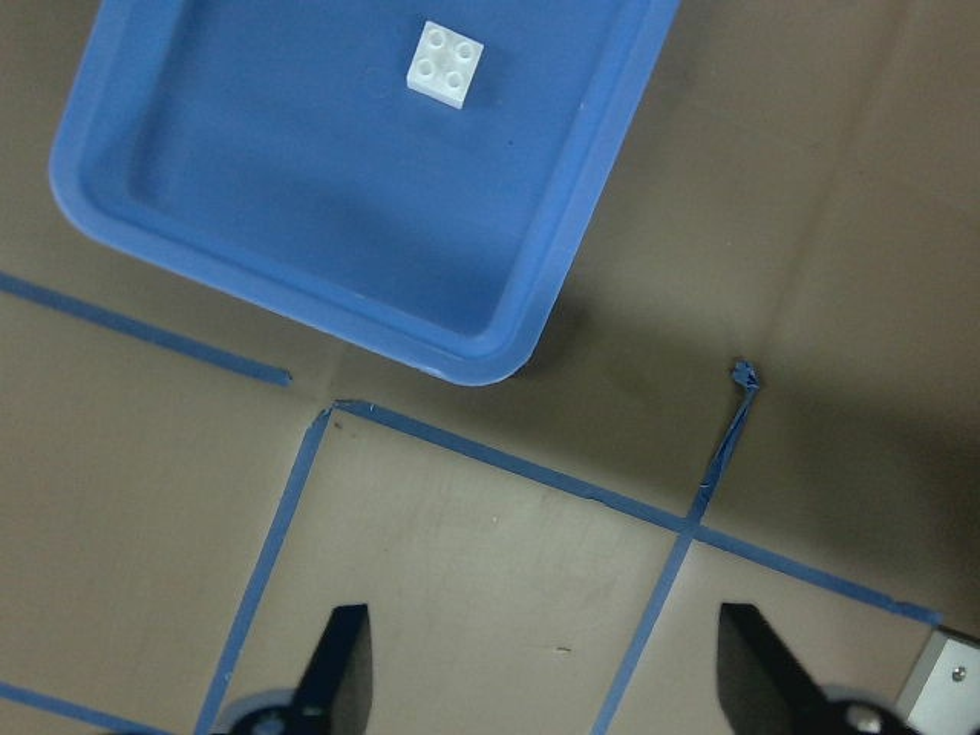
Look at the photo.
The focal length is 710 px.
* **measured fingertip distance to the block seen at column 447, row 57:** 311 mm
